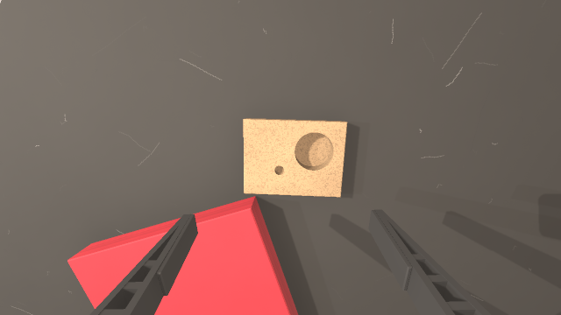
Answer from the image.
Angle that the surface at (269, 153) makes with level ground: 0°
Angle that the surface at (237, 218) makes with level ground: 1°
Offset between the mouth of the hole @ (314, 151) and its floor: 0.4 inches
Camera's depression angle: 77°
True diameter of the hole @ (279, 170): 0.3 inches
